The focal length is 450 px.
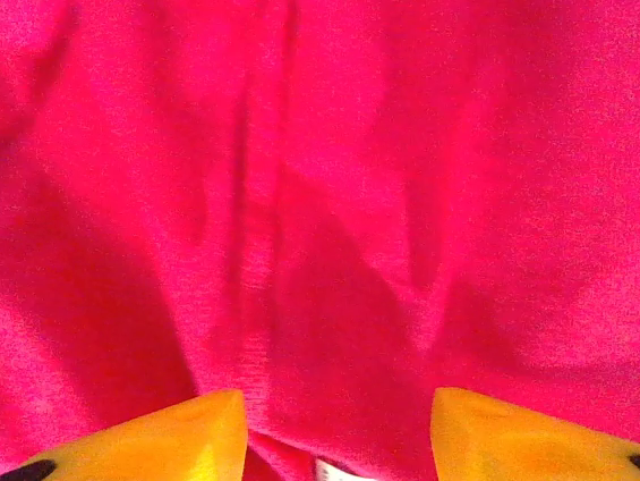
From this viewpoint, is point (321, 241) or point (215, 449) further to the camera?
point (321, 241)

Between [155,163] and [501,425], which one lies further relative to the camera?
[155,163]

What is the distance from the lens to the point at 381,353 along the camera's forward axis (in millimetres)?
112

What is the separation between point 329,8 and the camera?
8.9cm

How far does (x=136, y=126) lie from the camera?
0.10 meters

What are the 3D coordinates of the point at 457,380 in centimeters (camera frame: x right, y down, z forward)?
(3.4, 3.5, 10.9)

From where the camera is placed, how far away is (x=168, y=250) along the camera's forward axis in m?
0.11

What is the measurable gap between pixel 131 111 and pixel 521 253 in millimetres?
93

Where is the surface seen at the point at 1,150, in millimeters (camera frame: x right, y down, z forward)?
(-78, -22, 110)

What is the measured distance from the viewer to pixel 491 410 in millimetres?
77

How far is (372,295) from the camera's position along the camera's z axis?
10.7 centimetres

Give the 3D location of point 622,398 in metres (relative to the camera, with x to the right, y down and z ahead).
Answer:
(0.070, 0.037, 0.100)

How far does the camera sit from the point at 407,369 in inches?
4.40

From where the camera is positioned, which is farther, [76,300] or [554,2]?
[76,300]

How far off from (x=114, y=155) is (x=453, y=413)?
9.4 cm

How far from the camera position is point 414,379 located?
11.2 cm

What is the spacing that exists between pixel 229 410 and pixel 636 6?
0.10 meters

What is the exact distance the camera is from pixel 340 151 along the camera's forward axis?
0.10m

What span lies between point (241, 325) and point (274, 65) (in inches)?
2.49

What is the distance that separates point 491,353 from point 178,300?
7.9cm

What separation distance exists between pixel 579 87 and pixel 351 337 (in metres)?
0.07

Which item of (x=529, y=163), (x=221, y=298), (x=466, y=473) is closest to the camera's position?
(x=466, y=473)

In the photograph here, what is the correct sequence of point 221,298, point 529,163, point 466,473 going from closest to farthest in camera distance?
point 466,473
point 529,163
point 221,298
